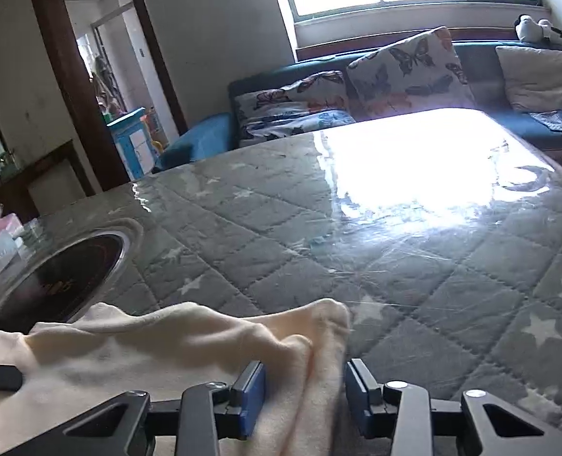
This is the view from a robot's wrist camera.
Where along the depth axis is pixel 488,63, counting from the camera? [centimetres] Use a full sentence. From the lens, pixel 488,63 is about 166.9 centimetres away.
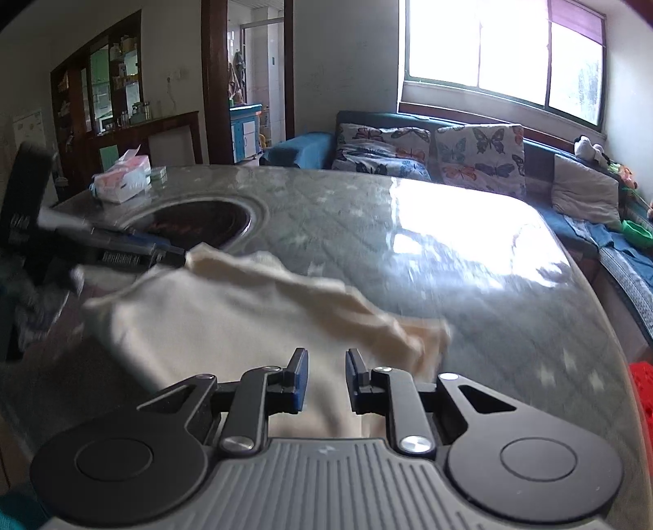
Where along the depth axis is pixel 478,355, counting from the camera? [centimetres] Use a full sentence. From the lens, pixel 478,355 is about 22.3 centimetres away.
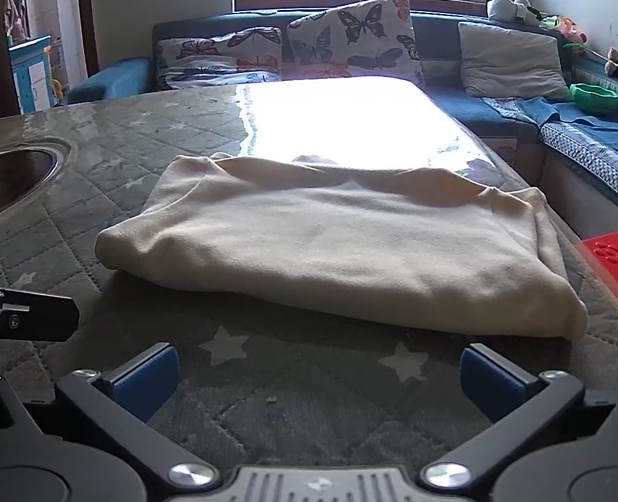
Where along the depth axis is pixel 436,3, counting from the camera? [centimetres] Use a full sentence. From the lens, pixel 436,3 is about 233.0 centimetres away.
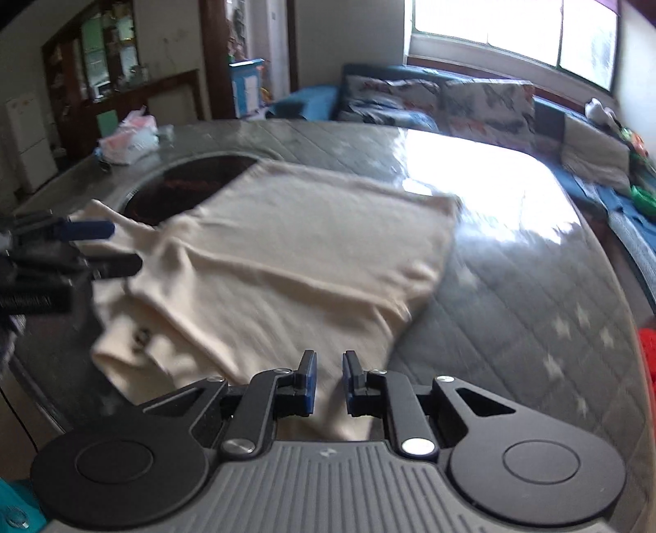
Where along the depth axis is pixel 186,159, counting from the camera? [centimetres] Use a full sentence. From the lens, pixel 186,159 is about 49.8 centimetres away.
